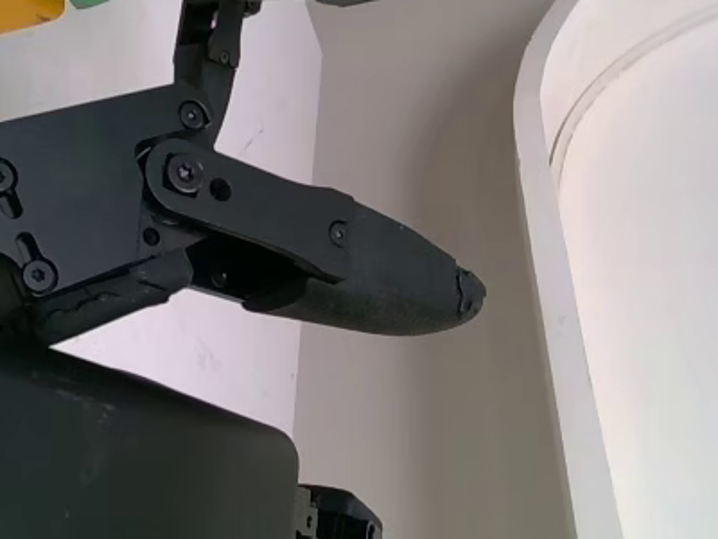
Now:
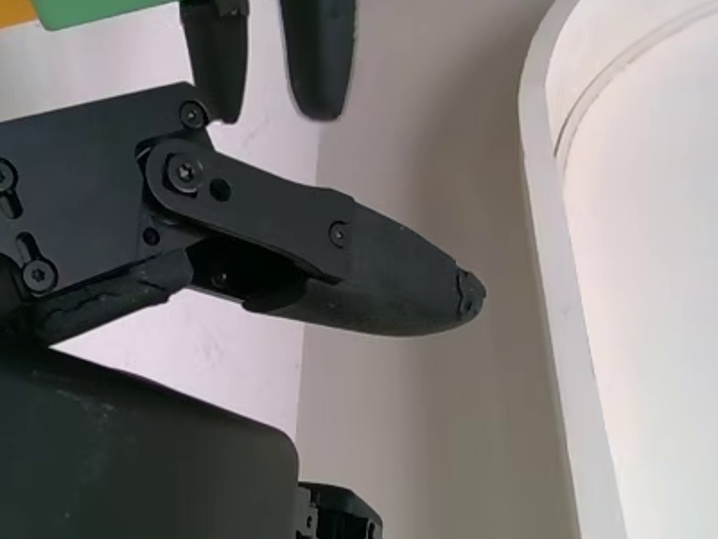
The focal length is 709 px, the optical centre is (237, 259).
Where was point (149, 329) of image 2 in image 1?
[144, 337]
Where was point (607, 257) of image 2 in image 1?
[604, 264]
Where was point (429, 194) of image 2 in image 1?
[426, 202]
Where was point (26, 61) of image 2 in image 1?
[17, 70]
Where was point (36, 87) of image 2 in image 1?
[28, 95]
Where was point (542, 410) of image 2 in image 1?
[540, 418]
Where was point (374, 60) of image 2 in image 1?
[370, 67]
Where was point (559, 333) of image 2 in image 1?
[555, 340]
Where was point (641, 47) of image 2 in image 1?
[636, 54]
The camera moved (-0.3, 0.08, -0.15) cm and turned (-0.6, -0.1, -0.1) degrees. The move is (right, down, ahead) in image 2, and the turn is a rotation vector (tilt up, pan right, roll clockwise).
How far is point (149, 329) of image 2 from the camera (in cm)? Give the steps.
Match in image 1: (144, 337)
Lens distortion: small
With the camera's turn undone = (144, 337) rotated by (0.6, 0.1, 0.1) degrees = (145, 329)
Shift in x = 145 - 149 = -4 px, too small to triangulate
Depth by eye ≈ 47.5 cm
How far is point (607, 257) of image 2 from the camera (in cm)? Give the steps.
Match in image 1: (604, 264)
Lens distortion: small
With the camera's turn undone = (604, 264) rotated by (0.6, 0.1, 0.1) degrees = (606, 257)
Shift in x = 606 - 607 = -1 px, too small to triangulate
Depth by eye ≈ 89.0 cm
